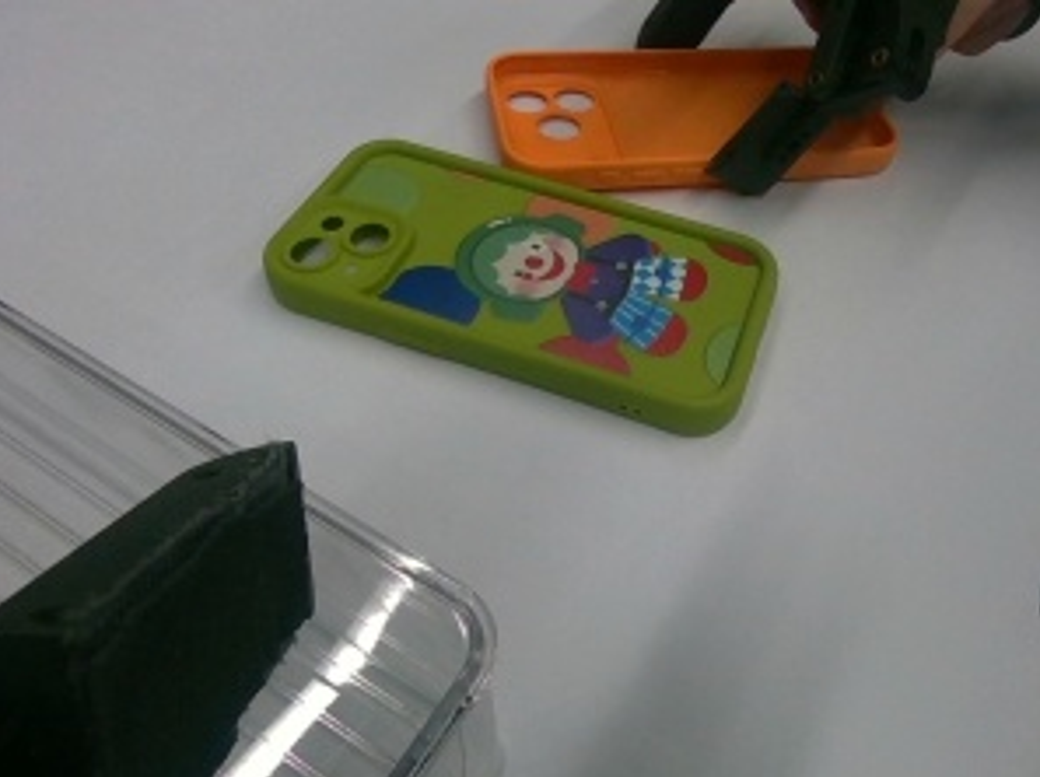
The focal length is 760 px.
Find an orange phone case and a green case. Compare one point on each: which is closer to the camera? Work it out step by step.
Orange phone case: pixel (618, 117), depth: about 29.9 cm
Green case: pixel (530, 278), depth: about 23.3 cm
Comparison: 23.3 < 29.9
Answer: green case
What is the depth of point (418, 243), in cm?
23.8
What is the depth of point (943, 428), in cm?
22.5
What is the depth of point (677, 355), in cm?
21.9
